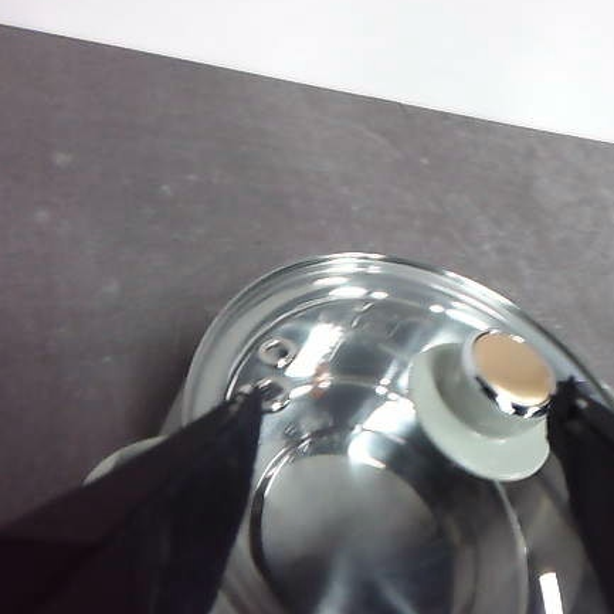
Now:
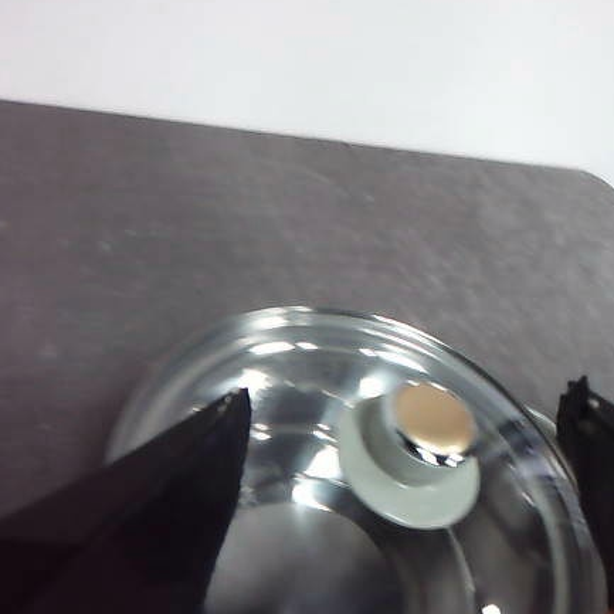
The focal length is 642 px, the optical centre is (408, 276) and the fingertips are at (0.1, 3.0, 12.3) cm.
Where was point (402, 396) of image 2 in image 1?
[480, 343]
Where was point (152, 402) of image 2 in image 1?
[227, 334]
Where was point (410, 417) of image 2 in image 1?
[489, 364]
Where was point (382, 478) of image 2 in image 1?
[456, 424]
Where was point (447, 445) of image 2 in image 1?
[526, 395]
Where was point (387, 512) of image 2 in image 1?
[459, 458]
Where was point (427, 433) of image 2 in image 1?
[507, 381]
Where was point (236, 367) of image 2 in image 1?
[306, 310]
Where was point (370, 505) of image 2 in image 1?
[443, 449]
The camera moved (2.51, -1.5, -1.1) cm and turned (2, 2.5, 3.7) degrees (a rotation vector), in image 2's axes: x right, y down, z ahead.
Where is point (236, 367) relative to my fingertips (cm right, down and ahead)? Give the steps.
Match in image 1: (306, 310)
Lens distortion: small
With the camera's turn undone = (306, 310) rotated by (-2, -2.5, -3.7) degrees = (280, 340)
Disparity in x = 280 − 236 = 44 px
Pixels from centre = 280 − 408 = -128 px
Depth = (focal length × move right − pixels from centre × move ahead) ÷ disparity = (642 × 2.51 − (-128) × (-1.1)) ÷ 44 = (1611.42 − 140.8) ÷ 44 = 1470.62 ÷ 44 = 33.4 cm
Right of the camera = (x − centre x) × depth ÷ focal length = (236 − 408) × 33.4 ÷ 642 = -8.9 cm
Down from the camera = (y − centre y) × depth ÷ focal length = (367 − 276) × 33.4 ÷ 642 = 4.7 cm
Offset = (right, down, depth) − fingertips = (-8.9, 4.7, 33.4) − (0.1, 3.0, 12.3) = (-9.0, 1.7, 21.1) cm
Would the fingertips close on that exact spot? no
